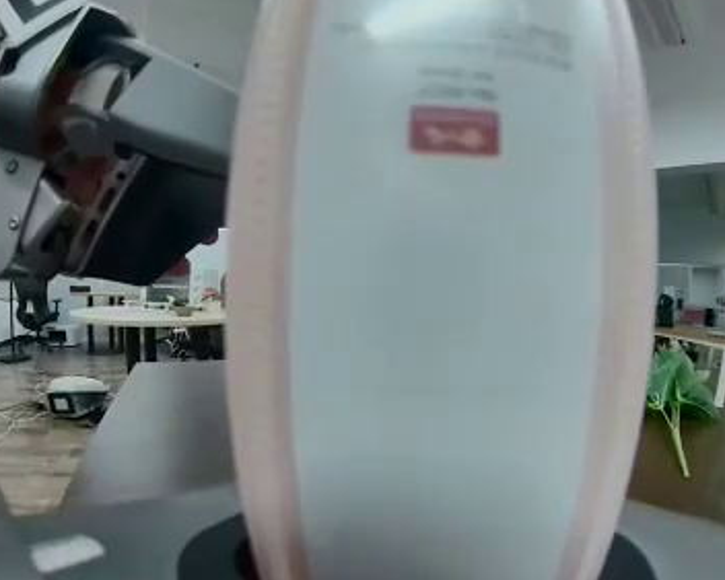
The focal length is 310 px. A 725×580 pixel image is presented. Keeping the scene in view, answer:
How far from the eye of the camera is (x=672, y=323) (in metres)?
2.59

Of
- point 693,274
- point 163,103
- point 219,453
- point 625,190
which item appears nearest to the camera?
point 625,190

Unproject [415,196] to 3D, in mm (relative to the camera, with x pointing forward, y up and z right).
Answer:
(41, 13, 7)

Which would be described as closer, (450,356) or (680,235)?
(450,356)

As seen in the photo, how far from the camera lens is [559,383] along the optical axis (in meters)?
0.04

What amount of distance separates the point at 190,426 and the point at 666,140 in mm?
3299

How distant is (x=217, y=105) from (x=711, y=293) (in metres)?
5.52

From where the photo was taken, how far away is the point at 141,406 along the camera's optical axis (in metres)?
0.36

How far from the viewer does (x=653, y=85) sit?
1721mm

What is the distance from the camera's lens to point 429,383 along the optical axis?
4.1 cm

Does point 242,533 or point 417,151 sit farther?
point 242,533

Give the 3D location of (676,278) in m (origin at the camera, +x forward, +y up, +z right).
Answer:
(3.163, 0.269, 4.542)

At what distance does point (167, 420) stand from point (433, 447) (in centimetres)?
39.6

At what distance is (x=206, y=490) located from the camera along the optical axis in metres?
0.21

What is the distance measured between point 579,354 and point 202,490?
272 mm

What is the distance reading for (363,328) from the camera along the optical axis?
4.2cm

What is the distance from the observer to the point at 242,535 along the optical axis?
0.207ft

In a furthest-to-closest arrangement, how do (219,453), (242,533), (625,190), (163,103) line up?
(219,453) > (163,103) > (242,533) > (625,190)

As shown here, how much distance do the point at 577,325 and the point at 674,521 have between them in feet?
0.87

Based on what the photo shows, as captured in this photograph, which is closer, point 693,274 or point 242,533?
point 242,533

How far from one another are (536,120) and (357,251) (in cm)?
3.2

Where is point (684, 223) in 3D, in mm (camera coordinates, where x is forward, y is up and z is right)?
(3003, 1101, 4545)

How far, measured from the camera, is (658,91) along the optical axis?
1.70 m
